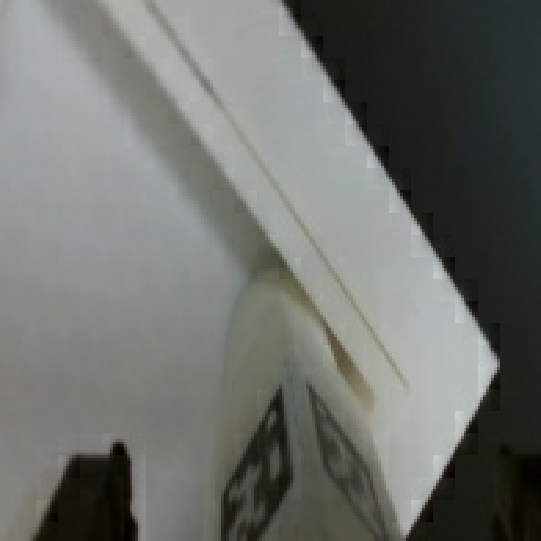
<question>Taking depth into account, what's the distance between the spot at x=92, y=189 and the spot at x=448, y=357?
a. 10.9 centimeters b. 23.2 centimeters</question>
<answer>a.</answer>
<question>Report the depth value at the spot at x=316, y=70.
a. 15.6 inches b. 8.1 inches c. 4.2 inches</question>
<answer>c.</answer>
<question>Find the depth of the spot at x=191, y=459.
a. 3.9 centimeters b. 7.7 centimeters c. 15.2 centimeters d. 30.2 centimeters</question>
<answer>c.</answer>
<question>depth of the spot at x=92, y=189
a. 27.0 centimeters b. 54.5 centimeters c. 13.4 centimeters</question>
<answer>c.</answer>
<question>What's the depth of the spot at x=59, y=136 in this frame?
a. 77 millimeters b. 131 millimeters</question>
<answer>b.</answer>
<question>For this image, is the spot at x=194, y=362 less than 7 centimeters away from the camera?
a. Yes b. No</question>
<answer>b.</answer>
